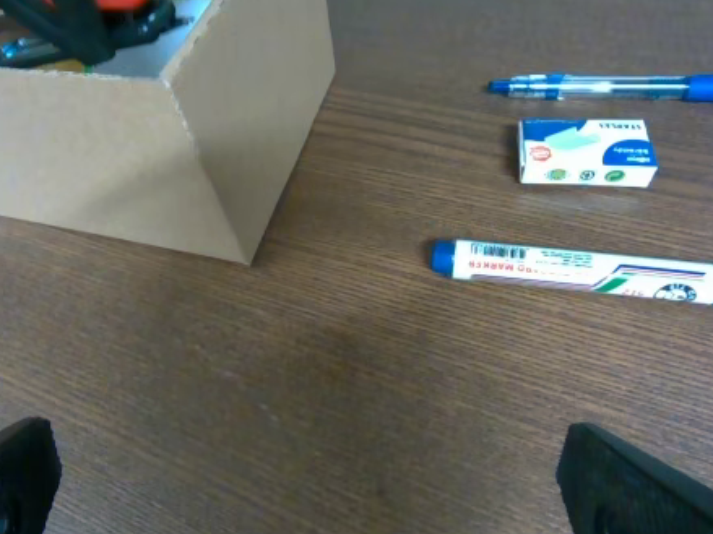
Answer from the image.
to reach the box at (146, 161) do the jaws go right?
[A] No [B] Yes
A
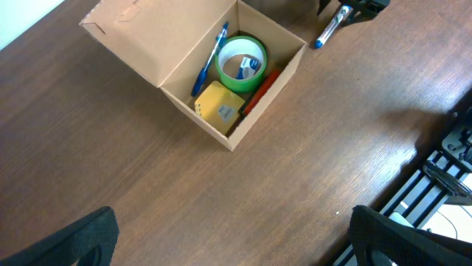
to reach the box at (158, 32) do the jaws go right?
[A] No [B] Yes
A
